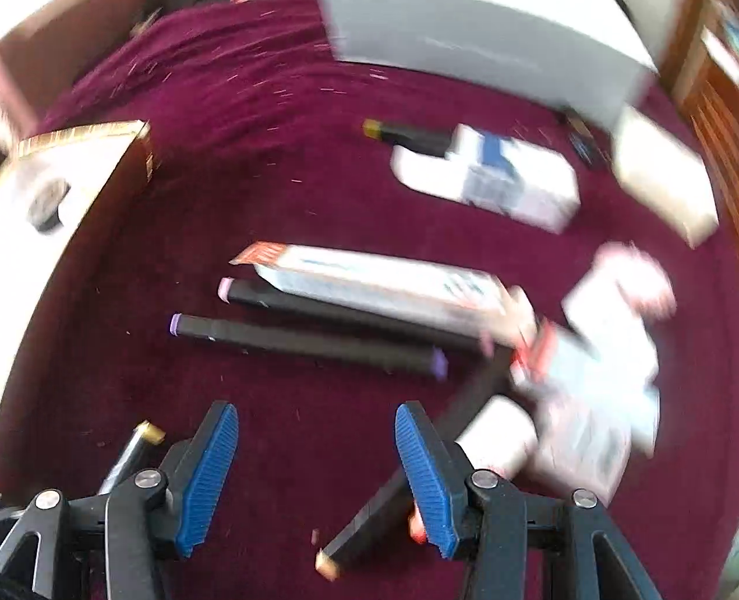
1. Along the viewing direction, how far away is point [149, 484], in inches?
Depth: 2.4 in.
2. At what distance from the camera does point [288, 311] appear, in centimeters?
Looks like 17.2 cm.
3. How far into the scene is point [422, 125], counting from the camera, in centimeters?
Approximately 25.1 cm.
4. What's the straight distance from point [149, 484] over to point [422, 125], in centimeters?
27.4 cm
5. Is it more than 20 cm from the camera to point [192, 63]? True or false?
true
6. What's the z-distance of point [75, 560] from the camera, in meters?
I'd estimate 0.042 m.
